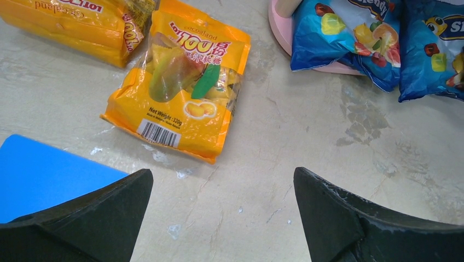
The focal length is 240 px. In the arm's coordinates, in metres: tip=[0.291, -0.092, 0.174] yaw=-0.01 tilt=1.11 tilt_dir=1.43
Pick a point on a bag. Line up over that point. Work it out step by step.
Bag: at (171, 105)
Going straight down, the gripper lands at: (195, 184)
Gap right in the picture ≈ -0.036 m
Gap up in the picture ≈ 0.079 m
Picture right, in the arm's axes = (cos(yaw), sin(yaw)) = (cos(-0.01), sin(-0.01)) = (1.000, -0.010)
Picture up, in the arm's axes = (-sin(yaw), cos(yaw)) = (0.010, 1.000)
Move = gap right × picture right + gap up × picture up = -0.036 × (1.000, -0.010) + 0.079 × (0.010, 1.000) = (-0.035, 0.079) m
Target = tip + move = (0.291, -0.092) + (-0.035, 0.079) = (0.256, -0.013) m
Distance to move = √((-0.035)² + 0.079²) = 0.086 m
Already lined up (within 0.02 m)? 0.086 ≥ 0.02, so no
